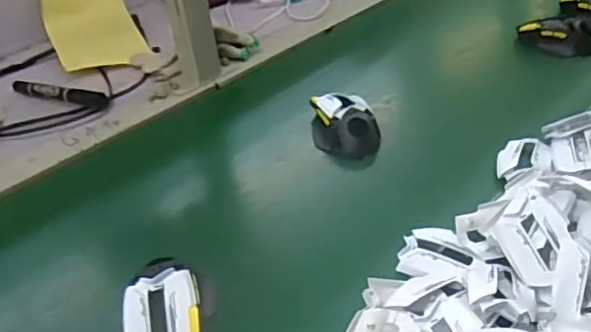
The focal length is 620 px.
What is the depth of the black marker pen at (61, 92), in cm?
77.1
